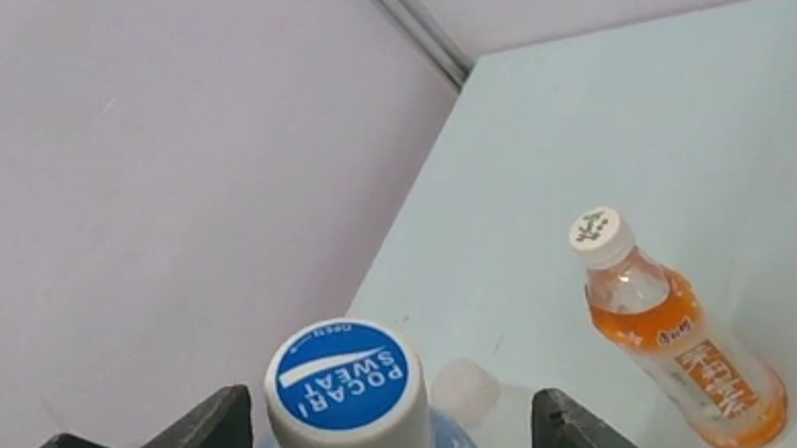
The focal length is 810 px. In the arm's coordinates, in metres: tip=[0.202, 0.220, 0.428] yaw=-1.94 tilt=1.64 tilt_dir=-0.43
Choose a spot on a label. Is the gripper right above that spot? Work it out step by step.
Label: at (342, 375)
Where the gripper would land: (388, 408)
Gap right in the image ≈ -0.002 m
Gap up in the image ≈ 0.002 m
Image right, in the arm's axes = (cos(yaw), sin(yaw)) = (cos(-1.94), sin(-1.94)) = (-0.361, -0.933)
Image up, in the arm's axes = (-sin(yaw), cos(yaw)) = (0.933, -0.361)
Move = gap right × image right + gap up × image up = -0.002 × (-0.361, -0.933) + 0.002 × (0.933, -0.361) = (0.003, 0.001) m
New position = tip + move = (0.202, 0.220) + (0.003, 0.001) = (0.205, 0.221) m
Length of the move = √(0.003² + 0.001²) = 0.003 m
Lined up (within 0.02 m)? 0.003 < 0.02, so yes
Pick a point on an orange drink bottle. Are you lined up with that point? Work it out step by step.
Orange drink bottle: at (730, 395)
Where the gripper would land: (388, 408)
Gap right in the image ≈ -0.017 m (as if seen from straight overhead; perspective puts the point's pixel right of the landing spot)
Gap up in the image ≈ 0.206 m
Image right, in the arm's axes = (cos(yaw), sin(yaw)) = (cos(-1.94), sin(-1.94)) = (-0.361, -0.933)
Image up, in the arm's axes = (-sin(yaw), cos(yaw)) = (0.933, -0.361)
Move = gap right × image right + gap up × image up = -0.017 × (-0.361, -0.933) + 0.206 × (0.933, -0.361) = (0.198, -0.059) m
New position = tip + move = (0.202, 0.220) + (0.198, -0.059) = (0.400, 0.161) m
Length of the move = √(0.198² + (-0.059)²) = 0.207 m
Lined up (within 0.02 m)? 0.207 ≥ 0.02, so no
